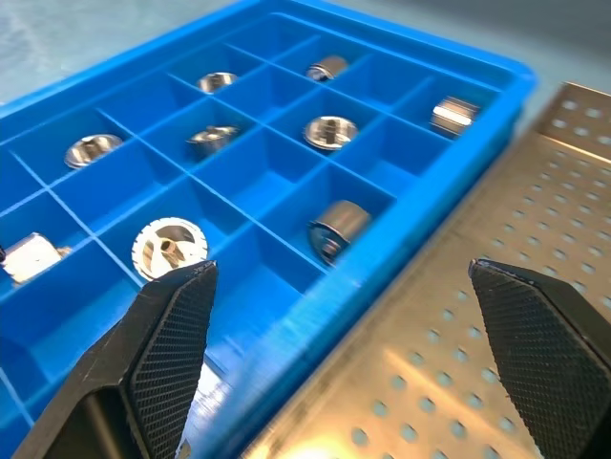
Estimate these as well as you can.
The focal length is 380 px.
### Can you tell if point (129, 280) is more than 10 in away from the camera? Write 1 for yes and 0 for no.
0

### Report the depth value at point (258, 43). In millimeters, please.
That's 323 mm.

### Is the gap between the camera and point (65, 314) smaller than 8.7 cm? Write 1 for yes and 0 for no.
0

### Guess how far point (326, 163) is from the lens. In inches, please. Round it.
I'd say 8 in.

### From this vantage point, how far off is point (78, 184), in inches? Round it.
8 in from the camera.

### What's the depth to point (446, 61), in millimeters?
252 mm from the camera.

